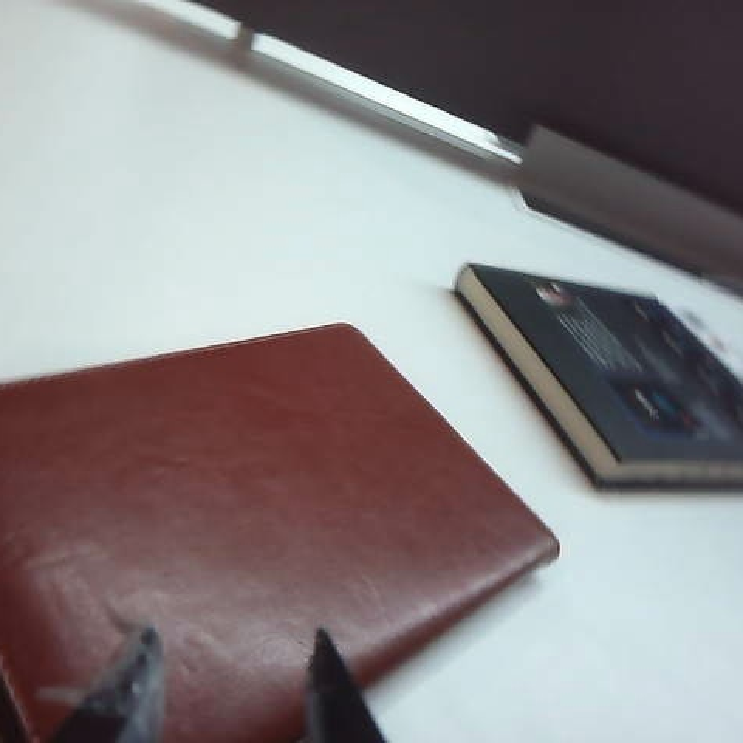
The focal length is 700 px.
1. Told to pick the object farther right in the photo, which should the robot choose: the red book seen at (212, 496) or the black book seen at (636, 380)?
the black book
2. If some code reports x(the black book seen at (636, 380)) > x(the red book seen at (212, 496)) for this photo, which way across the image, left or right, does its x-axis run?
right
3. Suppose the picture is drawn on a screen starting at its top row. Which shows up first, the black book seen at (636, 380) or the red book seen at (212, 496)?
the black book
